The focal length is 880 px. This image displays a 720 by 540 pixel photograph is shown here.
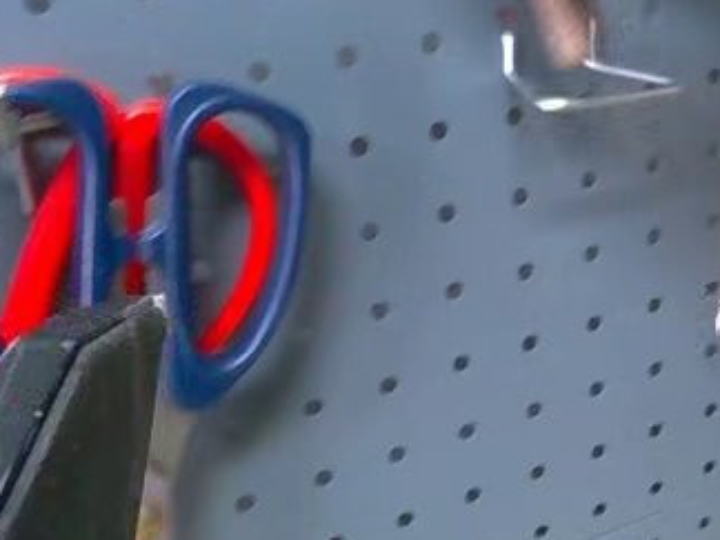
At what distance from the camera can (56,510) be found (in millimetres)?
72

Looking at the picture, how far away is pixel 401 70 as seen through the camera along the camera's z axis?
0.810 ft

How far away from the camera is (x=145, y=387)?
0.325ft

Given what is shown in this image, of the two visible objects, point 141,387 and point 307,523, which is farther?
point 307,523

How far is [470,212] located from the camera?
0.876 feet

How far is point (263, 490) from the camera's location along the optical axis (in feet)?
0.892

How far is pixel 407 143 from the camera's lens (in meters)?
0.254

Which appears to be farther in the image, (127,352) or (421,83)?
(421,83)

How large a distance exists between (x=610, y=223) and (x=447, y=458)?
9.5 cm

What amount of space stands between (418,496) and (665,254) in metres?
0.117

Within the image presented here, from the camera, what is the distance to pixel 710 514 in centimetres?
34.7

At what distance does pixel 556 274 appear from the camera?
284mm

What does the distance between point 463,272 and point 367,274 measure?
0.032 meters

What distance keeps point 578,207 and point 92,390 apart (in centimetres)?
22.2

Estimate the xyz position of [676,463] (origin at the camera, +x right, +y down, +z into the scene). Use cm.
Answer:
(12.0, 7.3, 33.1)

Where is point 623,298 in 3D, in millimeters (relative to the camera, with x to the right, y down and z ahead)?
(89, 10, 296)
